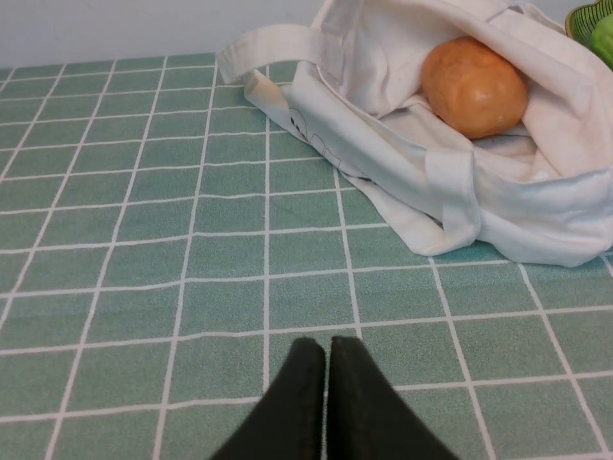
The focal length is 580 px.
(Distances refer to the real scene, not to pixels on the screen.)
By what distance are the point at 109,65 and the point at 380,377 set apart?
0.494 metres

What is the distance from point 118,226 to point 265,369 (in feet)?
0.470

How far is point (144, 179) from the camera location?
0.392 meters

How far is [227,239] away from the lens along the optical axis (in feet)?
1.129

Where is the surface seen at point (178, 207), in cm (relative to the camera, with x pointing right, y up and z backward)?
(-8.1, 1.4, -36.7)

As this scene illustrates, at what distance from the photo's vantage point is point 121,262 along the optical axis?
33.2cm

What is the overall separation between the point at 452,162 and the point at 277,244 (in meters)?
0.111

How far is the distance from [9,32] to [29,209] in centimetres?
22.0

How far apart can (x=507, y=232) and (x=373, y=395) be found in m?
0.238

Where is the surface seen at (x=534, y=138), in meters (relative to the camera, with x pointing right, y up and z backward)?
(0.146, 0.059, -0.370)

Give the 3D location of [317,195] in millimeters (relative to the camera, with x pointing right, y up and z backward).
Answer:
(7, 22, -373)

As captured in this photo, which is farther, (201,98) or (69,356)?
(201,98)

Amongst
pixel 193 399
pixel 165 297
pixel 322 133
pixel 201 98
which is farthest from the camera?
pixel 201 98

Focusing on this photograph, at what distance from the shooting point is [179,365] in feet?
0.911

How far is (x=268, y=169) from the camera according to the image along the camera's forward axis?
0.397 meters

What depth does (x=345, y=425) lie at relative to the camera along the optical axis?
3.35 inches

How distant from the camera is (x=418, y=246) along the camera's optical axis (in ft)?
1.084

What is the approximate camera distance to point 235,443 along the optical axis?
0.077 metres

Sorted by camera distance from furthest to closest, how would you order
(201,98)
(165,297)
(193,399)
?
(201,98) → (165,297) → (193,399)

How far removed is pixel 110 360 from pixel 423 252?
17.5 centimetres

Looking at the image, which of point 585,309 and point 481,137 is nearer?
point 585,309

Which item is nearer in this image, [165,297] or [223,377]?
[223,377]

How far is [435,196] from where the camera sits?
30.9cm
